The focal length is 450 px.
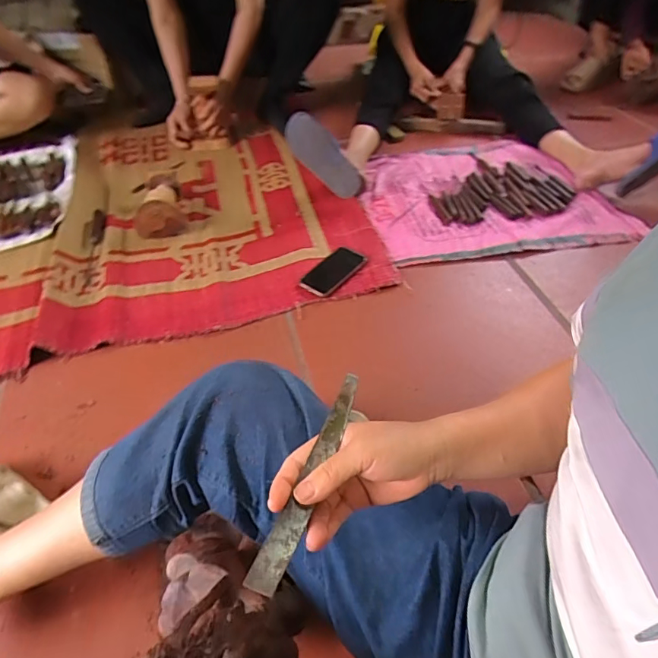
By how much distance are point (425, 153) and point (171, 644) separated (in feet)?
4.009

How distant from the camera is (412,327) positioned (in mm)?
863

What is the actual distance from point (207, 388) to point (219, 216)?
73.4 cm

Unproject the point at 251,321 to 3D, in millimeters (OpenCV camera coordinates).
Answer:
(-149, -14, 866)

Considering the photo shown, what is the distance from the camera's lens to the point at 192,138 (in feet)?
4.185

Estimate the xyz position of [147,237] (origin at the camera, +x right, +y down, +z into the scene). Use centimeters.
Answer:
(-41.3, -20.8, 102.7)

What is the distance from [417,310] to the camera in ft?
2.910

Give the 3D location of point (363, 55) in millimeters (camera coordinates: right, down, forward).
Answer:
(122, -966, 1600)

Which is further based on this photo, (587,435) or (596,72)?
(596,72)

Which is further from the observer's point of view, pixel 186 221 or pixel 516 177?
pixel 516 177

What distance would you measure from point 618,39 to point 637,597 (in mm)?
1990

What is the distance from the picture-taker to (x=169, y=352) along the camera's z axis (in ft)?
2.709

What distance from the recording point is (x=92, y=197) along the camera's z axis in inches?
43.36

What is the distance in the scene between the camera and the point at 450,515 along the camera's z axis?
0.406 metres

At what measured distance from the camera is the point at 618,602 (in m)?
0.221

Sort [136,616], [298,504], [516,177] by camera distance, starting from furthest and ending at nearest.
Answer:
1. [516,177]
2. [136,616]
3. [298,504]

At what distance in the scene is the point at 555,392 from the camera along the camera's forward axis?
39.4cm

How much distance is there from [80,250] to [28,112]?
0.497 metres

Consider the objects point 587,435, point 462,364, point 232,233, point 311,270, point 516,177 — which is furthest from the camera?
point 516,177

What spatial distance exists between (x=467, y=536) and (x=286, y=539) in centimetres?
17.7

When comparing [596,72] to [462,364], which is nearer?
[462,364]

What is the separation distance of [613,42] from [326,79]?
1.009 meters

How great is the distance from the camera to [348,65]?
1668 mm
